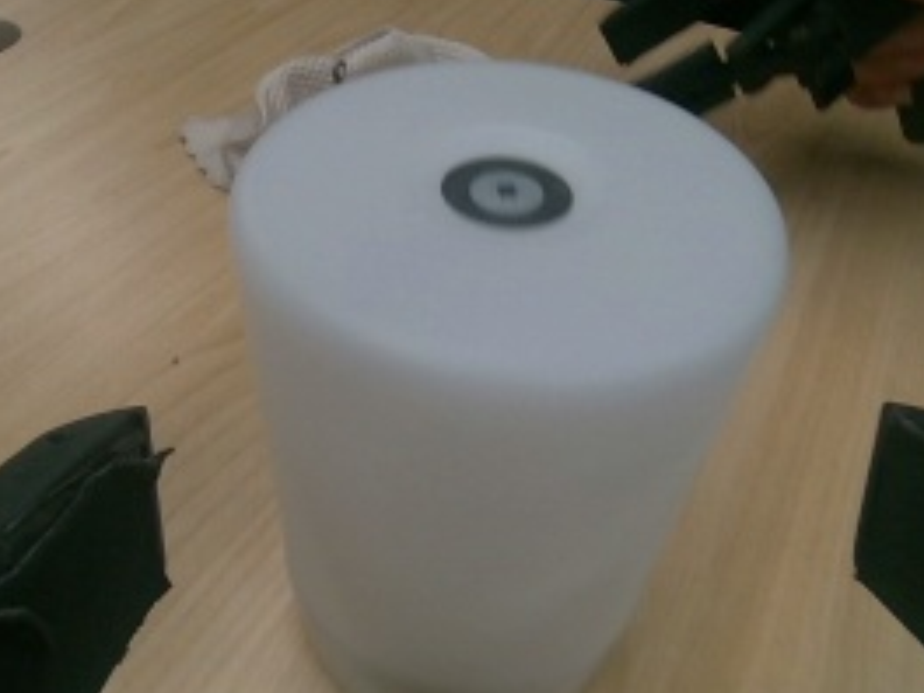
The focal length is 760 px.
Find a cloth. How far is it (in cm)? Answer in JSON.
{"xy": [218, 138], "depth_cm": 33.8}
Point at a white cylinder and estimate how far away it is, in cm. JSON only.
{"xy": [505, 229], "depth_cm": 10.8}
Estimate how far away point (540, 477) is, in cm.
10.4
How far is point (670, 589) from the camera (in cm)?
20.3
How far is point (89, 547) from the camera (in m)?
0.074
